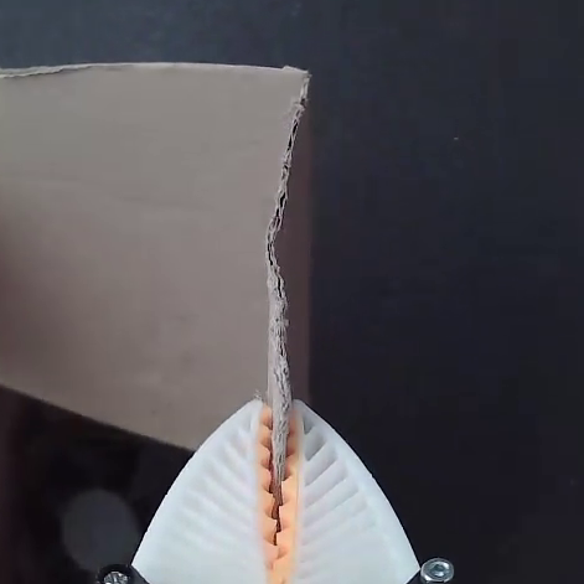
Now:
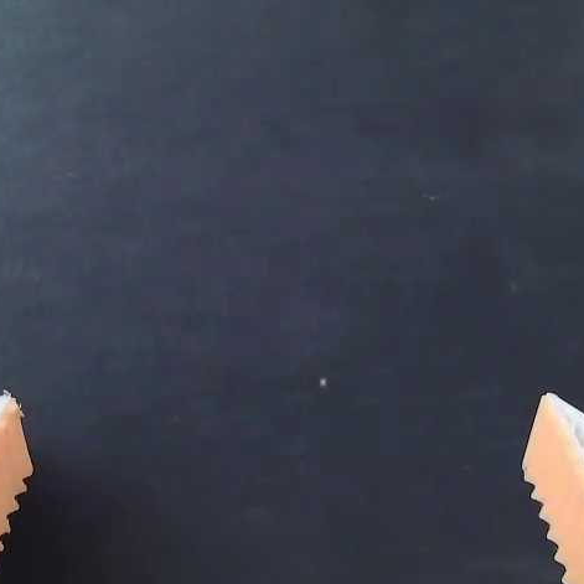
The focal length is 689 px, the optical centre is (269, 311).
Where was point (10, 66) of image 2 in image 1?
out of view
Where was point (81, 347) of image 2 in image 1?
[483, 375]
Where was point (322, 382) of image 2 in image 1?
out of view
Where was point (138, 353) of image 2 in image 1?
[549, 393]
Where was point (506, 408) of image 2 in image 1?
out of view
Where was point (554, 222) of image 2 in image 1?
out of view
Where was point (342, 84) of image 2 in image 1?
out of view
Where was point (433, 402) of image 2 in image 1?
out of view
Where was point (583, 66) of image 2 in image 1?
out of view
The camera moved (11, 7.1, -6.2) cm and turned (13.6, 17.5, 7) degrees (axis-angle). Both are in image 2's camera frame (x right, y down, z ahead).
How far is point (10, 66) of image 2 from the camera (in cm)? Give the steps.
In image 1: out of view, so can't triangulate
Depth by eye ≈ 44.2 cm
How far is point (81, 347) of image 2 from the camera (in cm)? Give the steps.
In image 1: (483, 375)
Lens distortion: too large to triangulate
Depth by eye ≈ 34.6 cm
